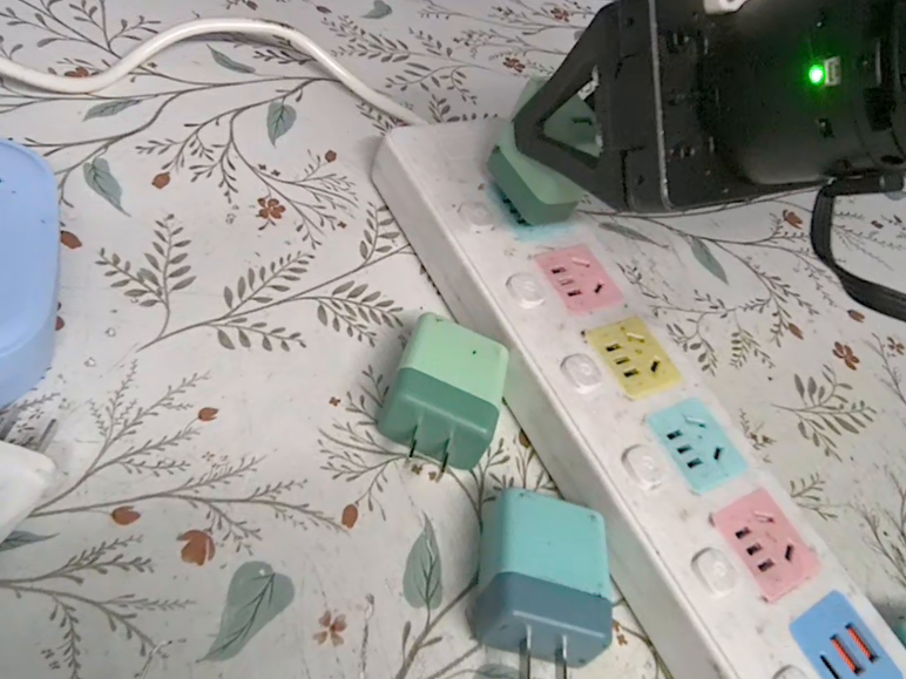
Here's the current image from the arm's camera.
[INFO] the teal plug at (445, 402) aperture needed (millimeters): 40
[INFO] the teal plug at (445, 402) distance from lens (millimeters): 290
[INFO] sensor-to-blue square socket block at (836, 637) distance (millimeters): 281
